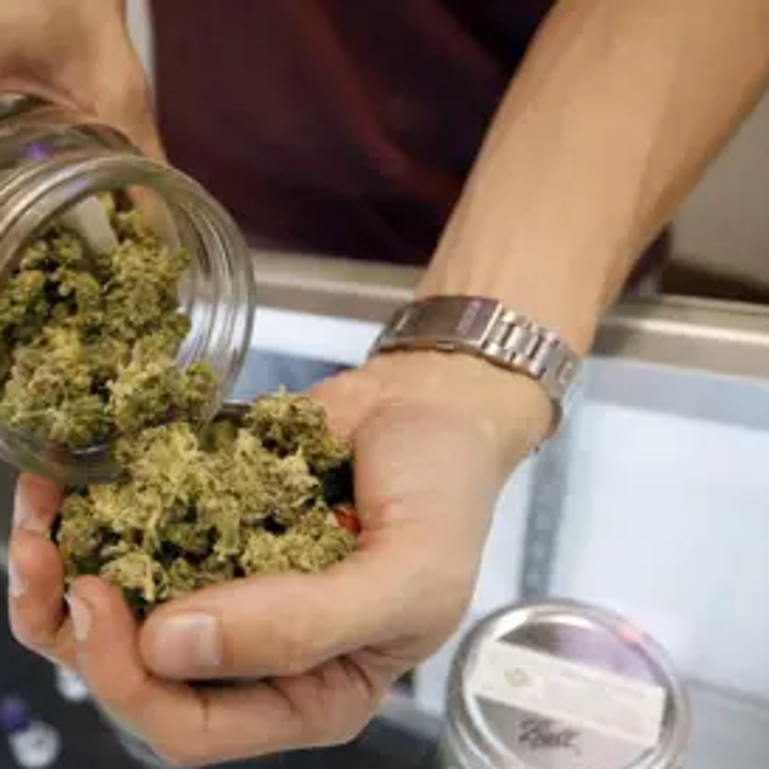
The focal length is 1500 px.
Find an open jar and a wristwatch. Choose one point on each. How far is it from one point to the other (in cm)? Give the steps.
Open jar: at (7, 218), depth ≈ 42.2 cm
Wristwatch: at (485, 342), depth ≈ 48.4 cm
Gap in the image plane ≈ 15.0 cm
Depth gap = 48.4 - 42.2 = 6.2 cm
Distance = √(gap in the image plane² + depth gap²) = √(15.0² + 6.2²) = 16.2 cm
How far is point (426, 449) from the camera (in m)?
0.45
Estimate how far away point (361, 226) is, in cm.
65.8
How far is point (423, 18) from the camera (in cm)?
58.3
